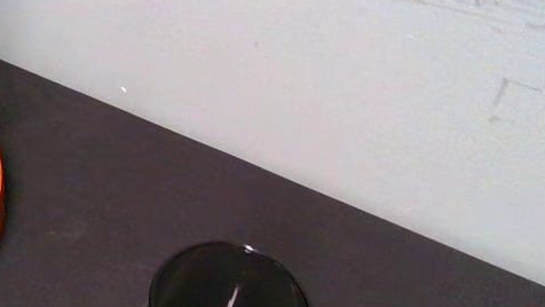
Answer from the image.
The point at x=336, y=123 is 5.5 cm above the table.
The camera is 20.1 cm above the table.
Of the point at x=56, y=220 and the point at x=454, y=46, the point at x=56, y=220 is lower.
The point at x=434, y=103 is 9.2 cm above the table.
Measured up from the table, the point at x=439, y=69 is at 11.4 cm.
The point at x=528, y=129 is 9.6 cm above the table.
